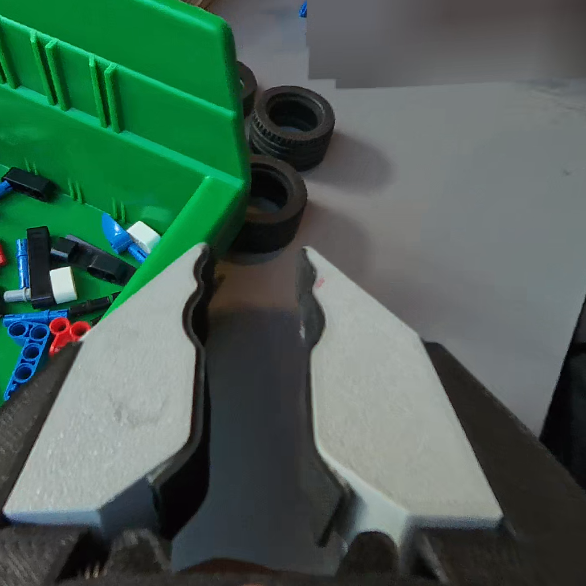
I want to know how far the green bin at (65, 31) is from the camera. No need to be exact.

0.15 metres

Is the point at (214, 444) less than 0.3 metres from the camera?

yep

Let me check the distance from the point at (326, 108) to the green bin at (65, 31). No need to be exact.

0.13 metres

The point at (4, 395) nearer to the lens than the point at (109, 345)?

nope

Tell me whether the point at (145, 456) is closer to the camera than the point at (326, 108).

yep

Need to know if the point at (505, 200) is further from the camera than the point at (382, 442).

yep

